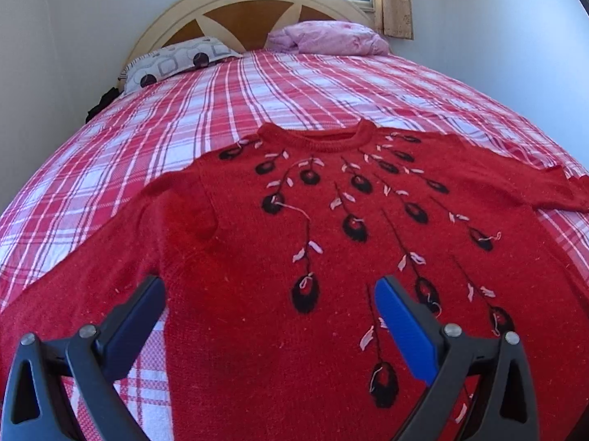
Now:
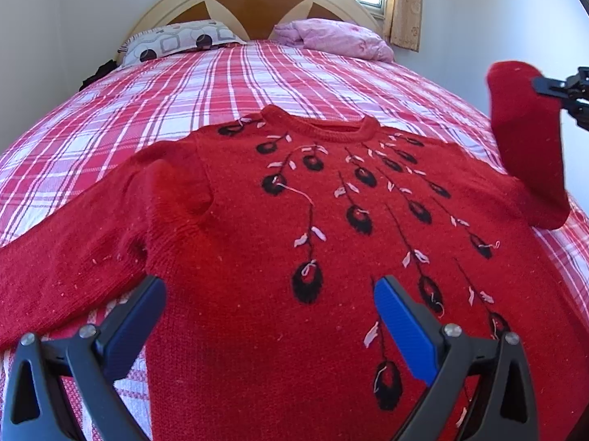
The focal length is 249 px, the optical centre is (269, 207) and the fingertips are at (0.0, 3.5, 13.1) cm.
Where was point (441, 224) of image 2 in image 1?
[439, 223]
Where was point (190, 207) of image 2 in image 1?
[197, 234]
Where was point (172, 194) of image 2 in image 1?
[181, 224]
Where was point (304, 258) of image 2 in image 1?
[302, 271]
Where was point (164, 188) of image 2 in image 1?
[173, 219]
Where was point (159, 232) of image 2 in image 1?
[170, 261]
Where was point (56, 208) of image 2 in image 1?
[78, 244]
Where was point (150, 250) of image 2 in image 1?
[164, 277]
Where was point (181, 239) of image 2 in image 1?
[189, 264]
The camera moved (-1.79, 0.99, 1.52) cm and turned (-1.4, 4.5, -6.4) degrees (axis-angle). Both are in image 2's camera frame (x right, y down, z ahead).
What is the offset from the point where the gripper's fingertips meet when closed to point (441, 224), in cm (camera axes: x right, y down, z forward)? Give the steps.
Match in image 1: (439, 223)
Lens distortion: too large to triangulate
Depth by eye ~ 18.4 cm
Right of the camera ~ 15.5 cm
Down from the camera ~ 1.6 cm
From the fingertips = (right, down, depth) - fingertips = (15.5, 1.6, 18.4) - (0.0, 3.5, 13.1) = (15.5, -1.9, 5.3) cm
Would the fingertips close on that exact spot? no
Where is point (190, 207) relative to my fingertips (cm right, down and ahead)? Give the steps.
Match in image 1: (197, 234)
Lens distortion: small
With the camera's turn undone = (197, 234) rotated by (1.4, -4.5, 6.4) degrees = (173, 219)
Disparity in x = 173 - 190 = -17 px
Pixels from centre = 173 - 269 = -96 px
Depth = (focal length * move right - pixels from centre * move ahead) / disparity = (249 * (-1.79) - (-96) * 1.52) / (-17) = (-445.71 - (-145.92)) / (-17) = -299.79 / (-17) = 17.6 cm
Right of the camera ~ -5.8 cm
Down from the camera ~ 0.0 cm
From the fingertips = (right, down, depth) - fingertips = (-5.8, 0.0, 17.6) - (0.0, 3.5, 13.1) = (-5.8, -3.5, 4.5) cm
Would the fingertips close on that exact spot? no
